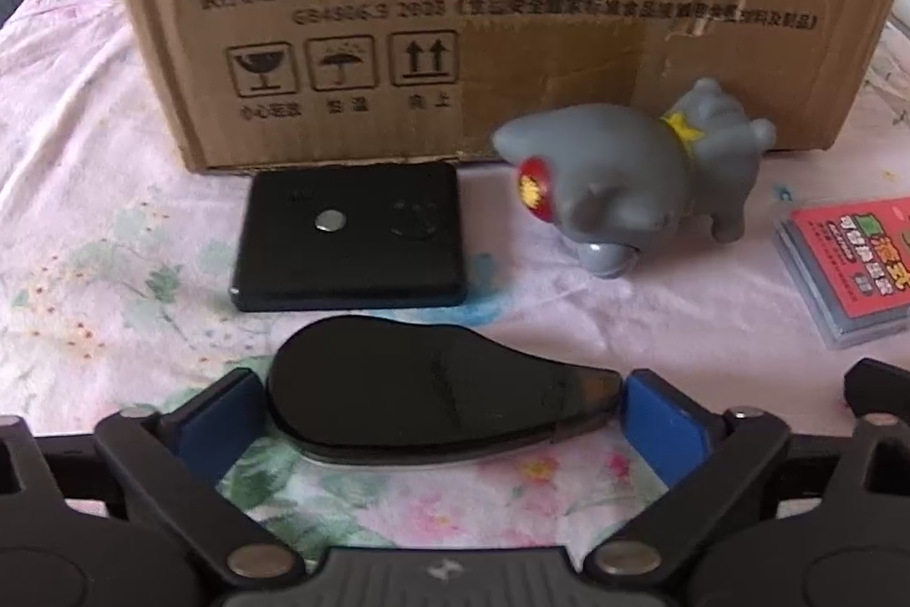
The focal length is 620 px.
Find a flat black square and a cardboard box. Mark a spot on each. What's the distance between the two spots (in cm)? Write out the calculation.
Flat black square: pixel (352, 237), depth ~ 17.9 cm
Cardboard box: pixel (452, 70), depth ~ 18.1 cm
Gap in the image plane ~ 5.7 cm
Depth gap = 18.1 - 17.9 = 0.2 cm
Distance = sqrt(gap in the image plane**2 + depth gap**2) = sqrt(5.7**2 + 0.2**2) = 5.7 cm
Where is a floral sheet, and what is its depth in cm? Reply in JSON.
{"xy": [34, 254], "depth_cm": 18.2}
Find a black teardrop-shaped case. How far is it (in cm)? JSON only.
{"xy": [444, 405], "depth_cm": 13.6}
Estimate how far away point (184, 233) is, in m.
0.19
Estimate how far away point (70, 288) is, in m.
0.17
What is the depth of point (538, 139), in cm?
17.0
